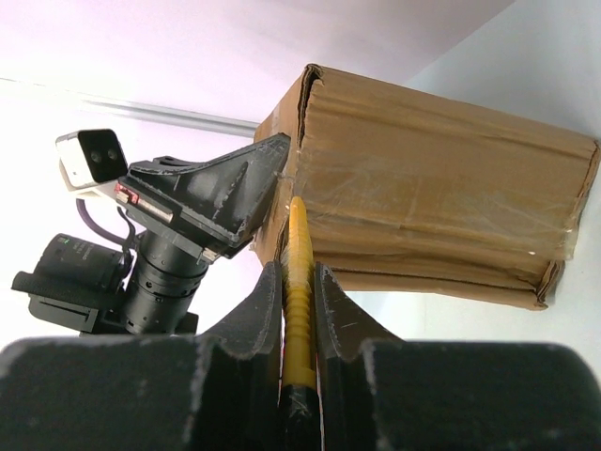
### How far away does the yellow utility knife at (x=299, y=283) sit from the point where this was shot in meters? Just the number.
0.118

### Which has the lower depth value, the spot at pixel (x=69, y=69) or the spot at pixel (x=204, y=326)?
spot at pixel (x=69, y=69)

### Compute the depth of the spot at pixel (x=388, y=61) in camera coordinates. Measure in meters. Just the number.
0.460

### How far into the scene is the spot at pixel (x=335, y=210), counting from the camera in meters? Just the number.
0.211

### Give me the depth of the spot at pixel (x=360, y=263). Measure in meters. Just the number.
0.228

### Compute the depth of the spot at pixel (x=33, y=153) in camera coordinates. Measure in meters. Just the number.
0.717

